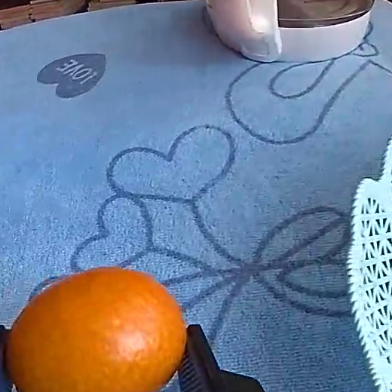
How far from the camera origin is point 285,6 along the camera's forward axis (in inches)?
12.96

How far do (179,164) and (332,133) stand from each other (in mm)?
98

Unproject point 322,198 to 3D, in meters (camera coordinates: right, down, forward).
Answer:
(0.068, 0.001, 0.241)

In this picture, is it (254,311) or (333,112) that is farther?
(333,112)

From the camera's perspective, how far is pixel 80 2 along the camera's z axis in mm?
1877

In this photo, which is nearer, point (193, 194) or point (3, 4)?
point (193, 194)

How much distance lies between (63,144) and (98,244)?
0.10 metres

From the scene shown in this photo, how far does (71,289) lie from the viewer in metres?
0.10

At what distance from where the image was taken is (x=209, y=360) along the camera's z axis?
0.322 feet

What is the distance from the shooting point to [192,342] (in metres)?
0.11

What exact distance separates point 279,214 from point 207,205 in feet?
0.13

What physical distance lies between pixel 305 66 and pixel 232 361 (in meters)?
0.25

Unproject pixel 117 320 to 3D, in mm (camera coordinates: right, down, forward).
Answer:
(-17, 27, 98)

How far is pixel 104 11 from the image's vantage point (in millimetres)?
474

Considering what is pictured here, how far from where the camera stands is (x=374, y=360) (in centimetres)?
12.5

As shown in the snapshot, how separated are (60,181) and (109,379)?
0.634 feet

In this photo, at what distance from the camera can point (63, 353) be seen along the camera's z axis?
3.68 inches

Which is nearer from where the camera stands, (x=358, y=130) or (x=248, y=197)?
(x=248, y=197)

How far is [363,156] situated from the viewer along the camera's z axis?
26.1cm

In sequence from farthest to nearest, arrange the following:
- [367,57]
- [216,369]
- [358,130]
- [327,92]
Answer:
[367,57]
[327,92]
[358,130]
[216,369]

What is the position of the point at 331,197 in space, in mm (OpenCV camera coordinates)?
(73, 0, 241)

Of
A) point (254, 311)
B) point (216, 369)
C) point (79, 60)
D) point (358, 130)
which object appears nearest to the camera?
point (216, 369)

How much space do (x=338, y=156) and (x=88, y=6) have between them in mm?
1894
